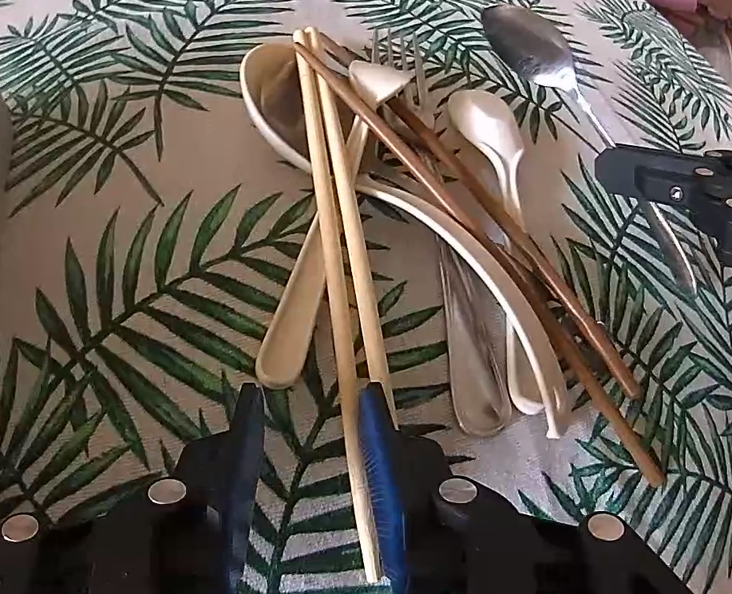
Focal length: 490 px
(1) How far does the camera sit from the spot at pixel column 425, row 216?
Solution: Roughly 0.150m.
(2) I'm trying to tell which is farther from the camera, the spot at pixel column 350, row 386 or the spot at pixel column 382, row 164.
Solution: The spot at pixel column 382, row 164.
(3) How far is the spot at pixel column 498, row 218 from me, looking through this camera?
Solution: Roughly 0.164m.
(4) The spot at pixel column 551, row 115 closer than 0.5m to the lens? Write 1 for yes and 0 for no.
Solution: 1
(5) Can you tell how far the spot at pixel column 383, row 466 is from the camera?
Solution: Roughly 0.091m.
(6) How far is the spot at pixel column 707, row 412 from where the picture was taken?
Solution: Roughly 0.162m.
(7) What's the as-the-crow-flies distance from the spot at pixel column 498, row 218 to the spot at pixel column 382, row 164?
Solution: Roughly 0.048m.
